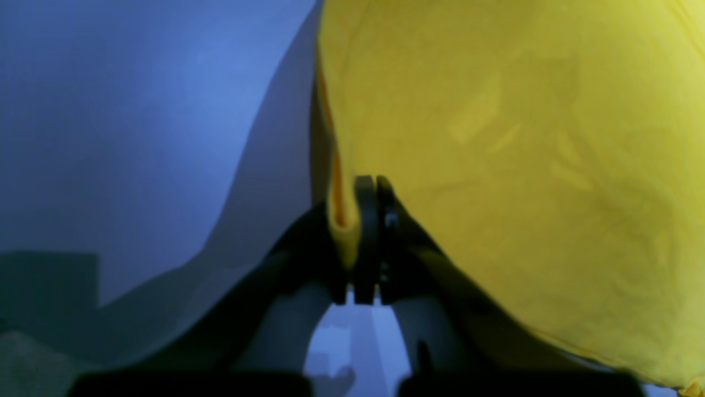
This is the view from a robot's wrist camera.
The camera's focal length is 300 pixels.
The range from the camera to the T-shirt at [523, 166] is 170 millimeters.
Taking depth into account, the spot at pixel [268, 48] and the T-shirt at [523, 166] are 149 millimeters apart.
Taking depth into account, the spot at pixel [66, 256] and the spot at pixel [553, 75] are 264 millimeters apart.
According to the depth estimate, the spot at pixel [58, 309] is 112 millimeters from the camera.
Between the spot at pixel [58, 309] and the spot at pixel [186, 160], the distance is 73 millimeters.
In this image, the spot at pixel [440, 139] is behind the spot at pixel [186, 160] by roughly 28 millimeters.
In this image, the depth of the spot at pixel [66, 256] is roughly 115 millimeters.
